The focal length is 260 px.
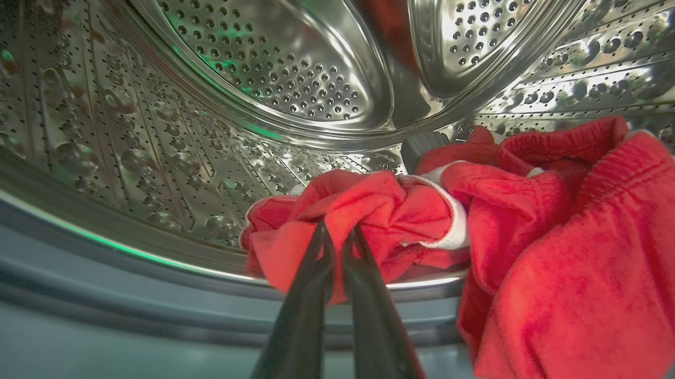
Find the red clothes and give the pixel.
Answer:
(554,237)

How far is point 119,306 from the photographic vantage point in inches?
4.35

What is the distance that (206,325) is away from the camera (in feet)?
0.42

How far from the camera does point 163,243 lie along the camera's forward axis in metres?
0.14

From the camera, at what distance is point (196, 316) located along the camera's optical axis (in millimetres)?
129

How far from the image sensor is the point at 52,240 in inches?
4.10

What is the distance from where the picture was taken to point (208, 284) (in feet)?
0.47

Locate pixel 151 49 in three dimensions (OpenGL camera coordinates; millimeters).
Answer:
(-179, 130, -240)

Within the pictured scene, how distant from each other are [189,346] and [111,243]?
0.06m

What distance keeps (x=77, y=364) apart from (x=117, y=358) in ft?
0.04

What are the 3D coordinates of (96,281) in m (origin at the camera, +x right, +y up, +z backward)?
(-0.106, -0.043, -0.109)

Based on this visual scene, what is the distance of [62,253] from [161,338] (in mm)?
56

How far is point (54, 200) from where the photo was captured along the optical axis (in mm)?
114

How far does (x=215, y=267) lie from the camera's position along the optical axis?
15.0 cm
